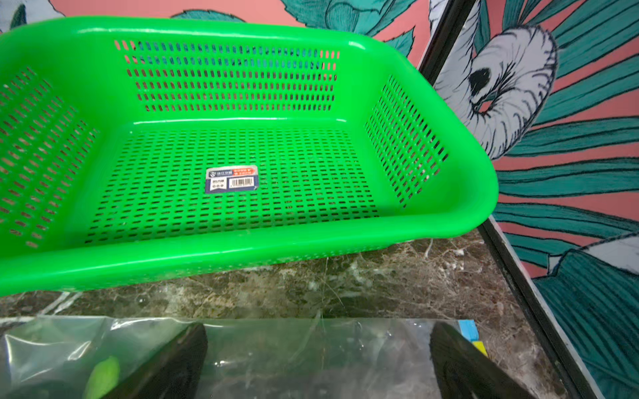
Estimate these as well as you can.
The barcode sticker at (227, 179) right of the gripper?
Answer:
No.
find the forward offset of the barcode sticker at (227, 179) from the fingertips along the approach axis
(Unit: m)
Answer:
0.166
